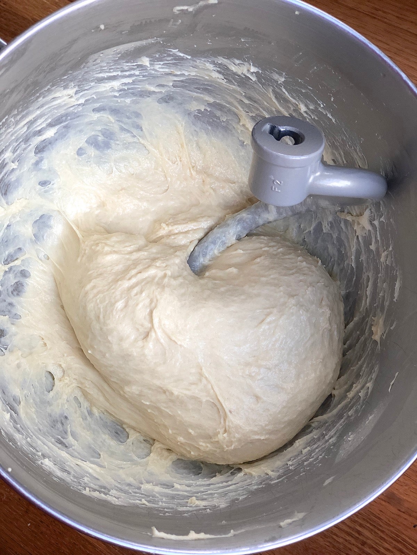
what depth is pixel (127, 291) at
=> 35.5 centimetres
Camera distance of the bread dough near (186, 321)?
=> 34.7 centimetres
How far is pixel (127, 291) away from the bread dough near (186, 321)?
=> 3.7 centimetres
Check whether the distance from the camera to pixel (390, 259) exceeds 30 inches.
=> no
